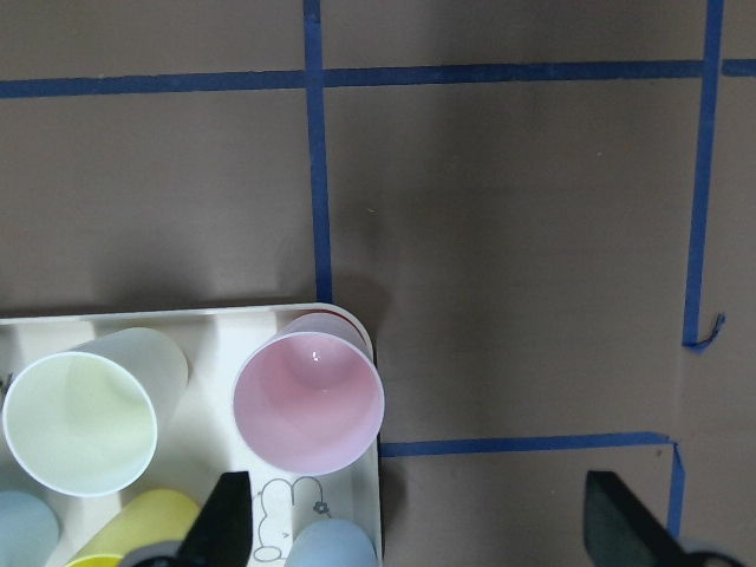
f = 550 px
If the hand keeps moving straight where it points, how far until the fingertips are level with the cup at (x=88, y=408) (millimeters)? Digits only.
159

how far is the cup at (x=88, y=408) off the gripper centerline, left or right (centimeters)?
18.7 left

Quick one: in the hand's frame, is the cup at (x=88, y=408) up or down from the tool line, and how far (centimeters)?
3.3 down

